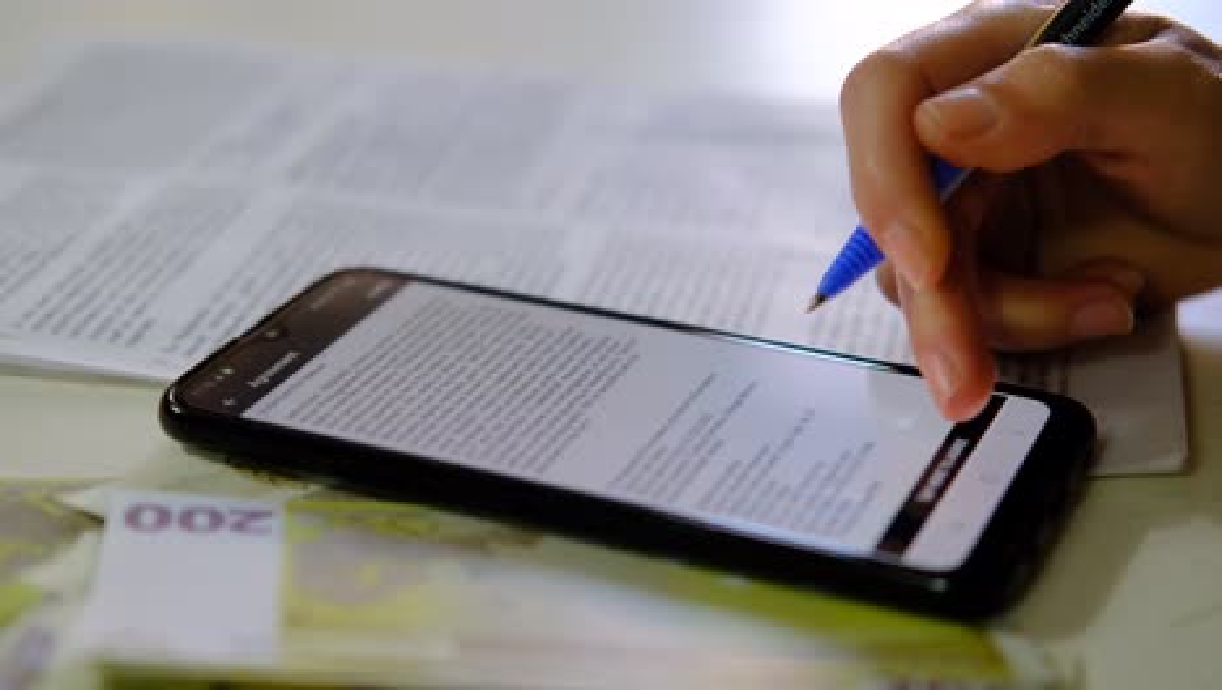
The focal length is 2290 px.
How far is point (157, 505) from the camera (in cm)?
37.3
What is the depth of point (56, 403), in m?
0.43
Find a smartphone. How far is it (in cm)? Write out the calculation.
Position in the image: (646, 435)
Edge pixels: (199, 364), (1069, 505)
Size in the image = √((1069 - 199)² + (505 - 364)²) = 881 px
Actual size ≈ 14.8 cm
Distance from the camera = focal length × actual size / size in the image = 2290 × 14.8 / 881 = 38.5 cm
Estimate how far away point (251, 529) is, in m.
0.37
